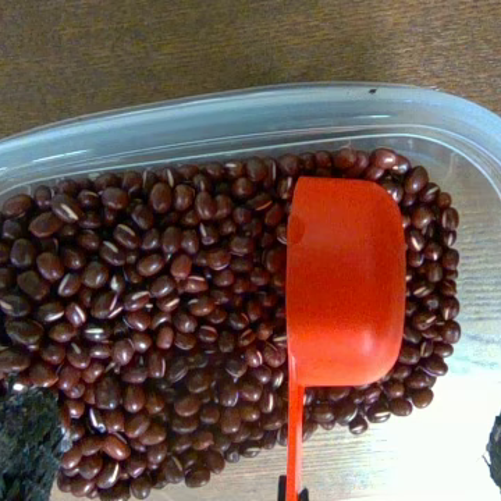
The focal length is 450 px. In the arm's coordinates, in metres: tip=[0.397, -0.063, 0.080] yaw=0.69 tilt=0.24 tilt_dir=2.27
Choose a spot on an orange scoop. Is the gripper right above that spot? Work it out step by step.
Orange scoop: at (344, 230)
Spot straight below the gripper: (282, 371)
Gap right in the image ~ 0.015 m
Gap up in the image ~ 0.037 m
Image right, in the arm's axes = (cos(yaw), sin(yaw)) = (cos(0.69), sin(0.69)) = (0.771, 0.637)
Image up, in the arm's axes = (-sin(yaw), cos(yaw)) = (-0.637, 0.771)
Move = gap right * image right + gap up * image up = 0.015 * (0.771, 0.637) + 0.037 * (-0.637, 0.771) = (-0.012, 0.038) m
Target = tip + move = (0.397, -0.063) + (-0.012, 0.038) = (0.385, -0.025) m
Distance to move = sqrt((-0.012)**2 + 0.038**2) = 0.040 m
Lined up (within 0.02 m)? 0.040 >= 0.02, so no
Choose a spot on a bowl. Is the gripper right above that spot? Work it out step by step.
Bowl: at (415, 459)
Spot straight below the gripper: (282, 371)
Gap right in the image ~ 0.058 m
Gap up in the image ~ -0.075 m
Image right, in the arm's axes = (cos(yaw), sin(yaw)) = (cos(0.69), sin(0.69)) = (0.771, 0.637)
Image up, in the arm's axes = (-sin(yaw), cos(yaw)) = (-0.637, 0.771)
Move = gap right * image right + gap up * image up = 0.058 * (0.771, 0.637) + (-0.075) * (-0.637, 0.771) = (0.092, -0.021) m
Target = tip + move = (0.397, -0.063) + (0.092, -0.021) = (0.489, -0.084) m
Distance to move = sqrt(0.092**2 + (-0.021)**2) = 0.094 m
Lined up (within 0.02 m)? 0.094 >= 0.02, so no
